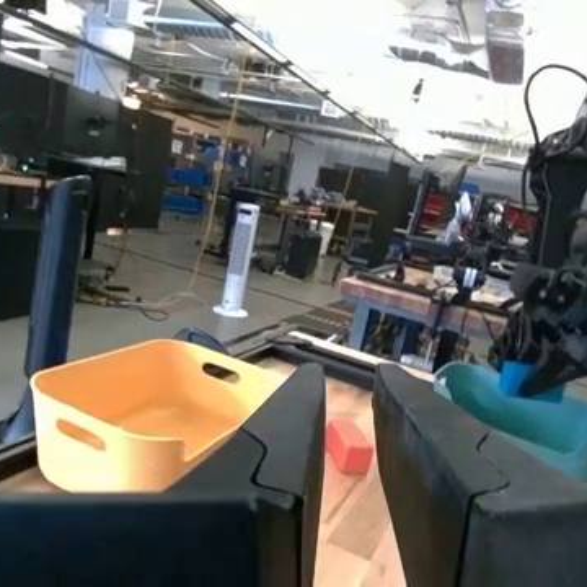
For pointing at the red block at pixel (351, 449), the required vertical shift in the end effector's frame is down.
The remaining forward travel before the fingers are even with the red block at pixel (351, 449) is 349 mm.
